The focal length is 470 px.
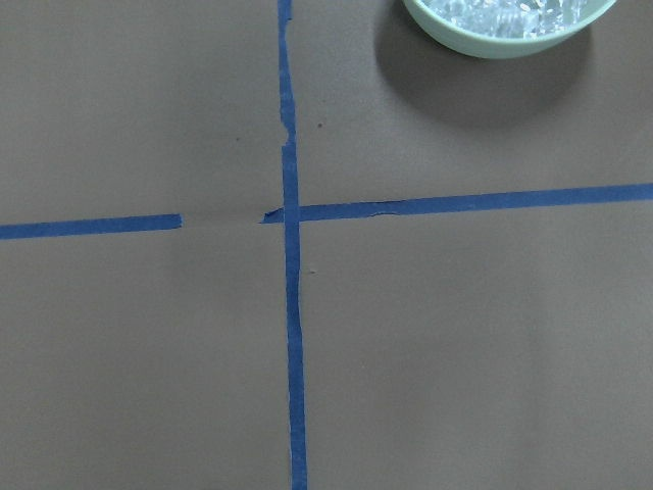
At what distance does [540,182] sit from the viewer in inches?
11.58

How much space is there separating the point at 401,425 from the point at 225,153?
205 millimetres

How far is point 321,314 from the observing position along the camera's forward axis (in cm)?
29.6

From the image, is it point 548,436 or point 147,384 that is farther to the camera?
point 147,384

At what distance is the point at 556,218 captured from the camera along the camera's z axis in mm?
291

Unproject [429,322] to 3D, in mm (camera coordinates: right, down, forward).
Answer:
(62, 48, 290)

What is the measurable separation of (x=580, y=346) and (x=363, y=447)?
14.3 cm

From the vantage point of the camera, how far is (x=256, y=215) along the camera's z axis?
1.003 feet

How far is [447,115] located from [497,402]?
0.180 metres

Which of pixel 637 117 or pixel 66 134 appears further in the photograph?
pixel 66 134

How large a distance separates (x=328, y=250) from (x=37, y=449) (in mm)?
225

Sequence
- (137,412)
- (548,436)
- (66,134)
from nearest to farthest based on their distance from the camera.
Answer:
(548,436)
(137,412)
(66,134)

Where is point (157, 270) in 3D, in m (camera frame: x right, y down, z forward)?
(-0.111, 0.017, 0.307)

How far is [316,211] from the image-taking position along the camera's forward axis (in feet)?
0.995

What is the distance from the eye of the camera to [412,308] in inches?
11.49

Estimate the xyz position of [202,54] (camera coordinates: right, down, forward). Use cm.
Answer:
(-8.5, -12.9, 32.1)

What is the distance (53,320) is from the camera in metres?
0.309

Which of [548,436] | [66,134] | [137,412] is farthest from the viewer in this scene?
[66,134]

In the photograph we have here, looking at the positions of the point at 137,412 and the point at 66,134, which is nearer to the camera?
the point at 137,412

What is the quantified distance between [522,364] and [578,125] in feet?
0.503

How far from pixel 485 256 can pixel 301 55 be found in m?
0.178

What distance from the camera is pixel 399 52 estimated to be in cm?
31.1

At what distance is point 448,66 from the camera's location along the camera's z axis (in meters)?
0.307
